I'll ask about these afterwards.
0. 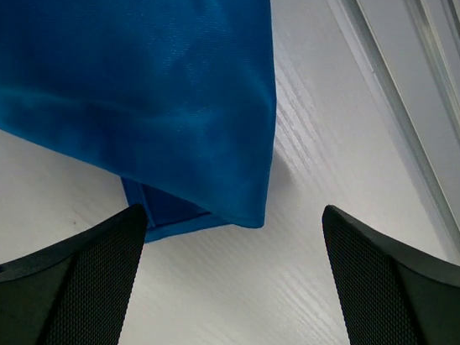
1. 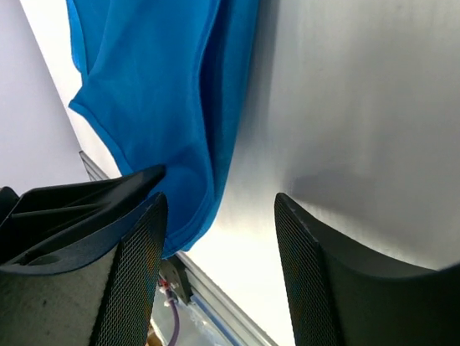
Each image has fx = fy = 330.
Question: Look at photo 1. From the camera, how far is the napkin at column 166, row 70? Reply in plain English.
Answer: I'd estimate 17.2 cm.

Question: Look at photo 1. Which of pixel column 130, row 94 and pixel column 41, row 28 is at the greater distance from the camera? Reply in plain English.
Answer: Pixel column 41, row 28 sits farther back.

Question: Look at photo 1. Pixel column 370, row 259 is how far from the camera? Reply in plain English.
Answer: Looks like 7.8 cm.

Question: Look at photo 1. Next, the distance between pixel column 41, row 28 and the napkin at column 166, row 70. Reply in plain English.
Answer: Estimated: 39.4 cm.

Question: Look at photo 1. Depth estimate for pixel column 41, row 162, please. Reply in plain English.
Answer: Close to 61.9 cm.

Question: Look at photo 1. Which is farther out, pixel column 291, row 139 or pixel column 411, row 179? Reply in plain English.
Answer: I think pixel column 291, row 139.

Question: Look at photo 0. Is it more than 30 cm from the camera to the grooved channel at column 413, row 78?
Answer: No

